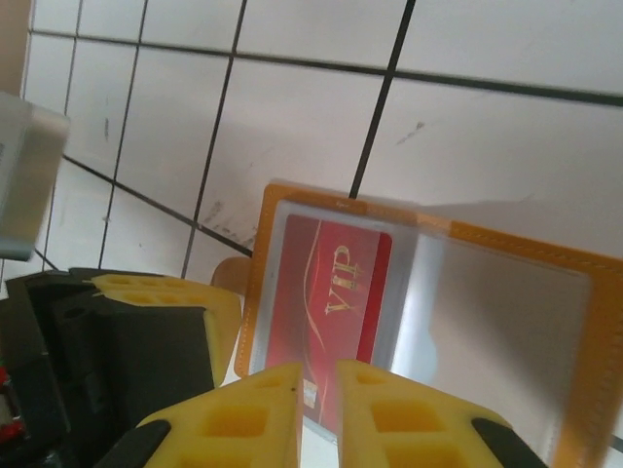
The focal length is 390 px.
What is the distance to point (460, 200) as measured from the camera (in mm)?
145

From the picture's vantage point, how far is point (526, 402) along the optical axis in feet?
0.43

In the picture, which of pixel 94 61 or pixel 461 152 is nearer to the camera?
pixel 461 152

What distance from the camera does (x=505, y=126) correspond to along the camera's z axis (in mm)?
136

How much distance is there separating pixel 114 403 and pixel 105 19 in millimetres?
291

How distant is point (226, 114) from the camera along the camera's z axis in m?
0.22

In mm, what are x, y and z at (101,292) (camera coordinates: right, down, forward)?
(-77, 20, 141)

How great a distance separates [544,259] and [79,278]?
17.0 cm

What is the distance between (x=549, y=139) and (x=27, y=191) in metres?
0.16

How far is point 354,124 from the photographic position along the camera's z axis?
6.72 inches

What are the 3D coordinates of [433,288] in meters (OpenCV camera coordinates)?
(0.048, 0.020, 0.151)

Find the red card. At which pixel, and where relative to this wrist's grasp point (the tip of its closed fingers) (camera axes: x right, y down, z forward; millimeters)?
(336, 283), offset (8, -16, 65)

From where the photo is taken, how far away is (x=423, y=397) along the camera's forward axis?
7.0cm

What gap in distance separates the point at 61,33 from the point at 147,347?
1.129 feet

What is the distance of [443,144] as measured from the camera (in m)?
0.15

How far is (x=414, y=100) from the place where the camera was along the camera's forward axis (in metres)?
0.15

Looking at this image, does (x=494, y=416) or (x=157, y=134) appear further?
(x=157, y=134)

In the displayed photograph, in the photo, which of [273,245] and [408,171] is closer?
[408,171]
